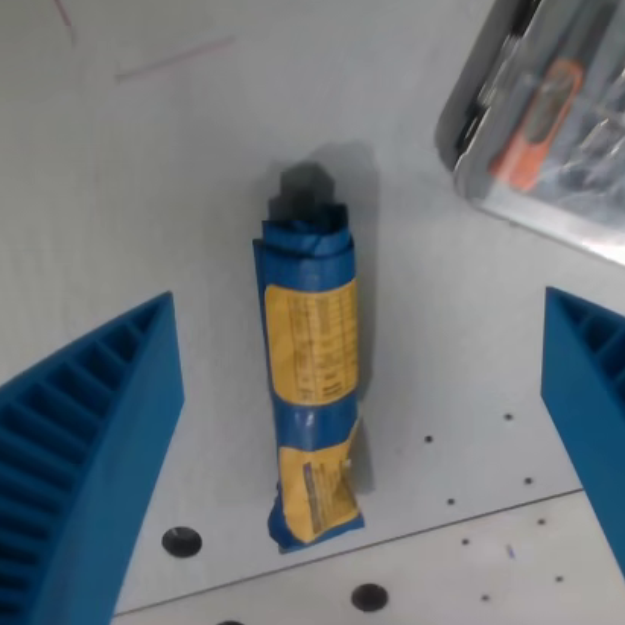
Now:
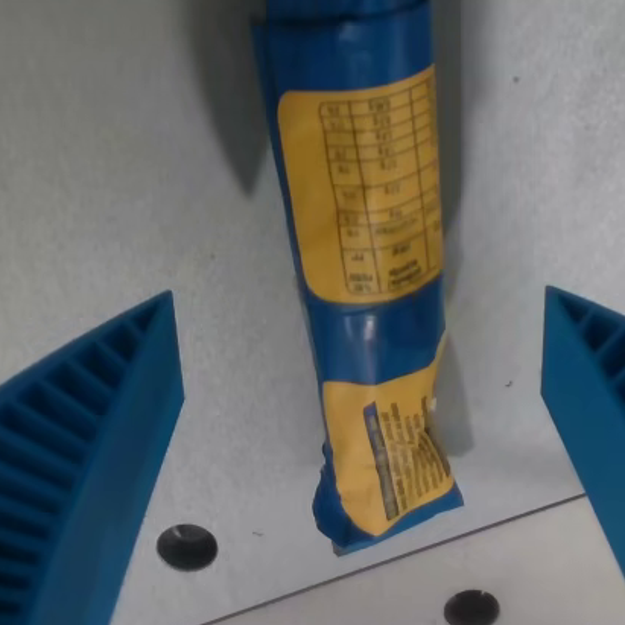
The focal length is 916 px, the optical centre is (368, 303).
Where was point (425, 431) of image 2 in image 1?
[341, 480]
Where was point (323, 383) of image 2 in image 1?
[279, 448]
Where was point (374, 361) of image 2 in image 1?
[312, 438]
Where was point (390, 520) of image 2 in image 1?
[315, 534]
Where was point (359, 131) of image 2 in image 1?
[309, 313]
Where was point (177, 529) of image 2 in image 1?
[175, 530]
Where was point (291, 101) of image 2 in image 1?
[272, 290]
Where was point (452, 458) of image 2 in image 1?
[359, 496]
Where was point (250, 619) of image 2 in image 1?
[219, 594]
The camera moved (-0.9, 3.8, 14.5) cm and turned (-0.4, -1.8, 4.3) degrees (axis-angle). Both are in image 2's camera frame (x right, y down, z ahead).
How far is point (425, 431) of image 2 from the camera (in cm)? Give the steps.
In image 1: (341, 480)
Lens distortion: small
Without the rotation = (341, 480) rotated by (0.4, 1.8, -4.3) degrees = (383, 474)
Parallax in y = 474 - 431 = 43 px
Pixels from centre = 474 - 303 = 171 px
Depth = (focal length × move down - pixels from centre × move ahead) / parallax = (916 × 3.8 - 171 × 14.5) / 43 = (3480.8 - 2479.5) / 43 = 1001.3 / 43 = 23.3 cm
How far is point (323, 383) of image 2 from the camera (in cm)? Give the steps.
In image 1: (279, 448)
Lens distortion: small
Without the rotation = (279, 448) rotated by (0.4, 1.8, -4.3) degrees = (319, 446)
Parallax in y = 446 - 383 = 63 px
Pixels from centre = 446 - 303 = 143 px
Depth = (focal length × move down - pixels from centre × move ahead) / parallax = (916 × 3.8 - 143 × 14.5) / 63 = (3480.8 - 2073.5) / 63 = 1407.3 / 63 = 22.3 cm
